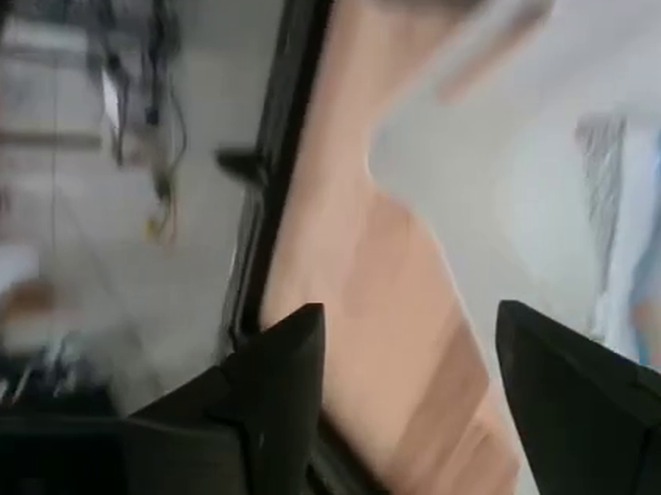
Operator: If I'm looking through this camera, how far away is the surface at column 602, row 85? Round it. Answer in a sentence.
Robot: From the viewpoint of this photo, the surface at column 602, row 85 is 20 centimetres away.
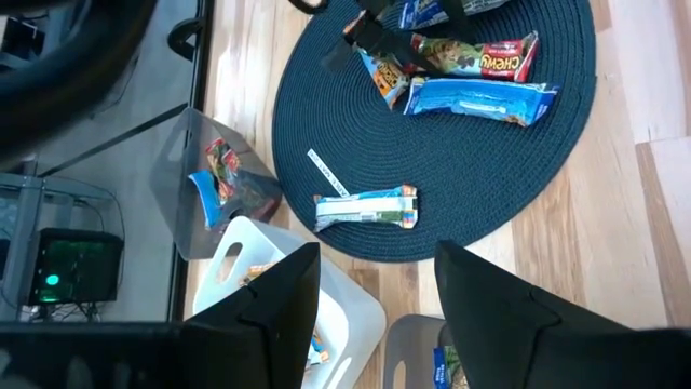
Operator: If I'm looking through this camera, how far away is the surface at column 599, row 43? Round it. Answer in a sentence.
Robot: From the viewpoint of this photo, the surface at column 599, row 43 is 28 centimetres away.
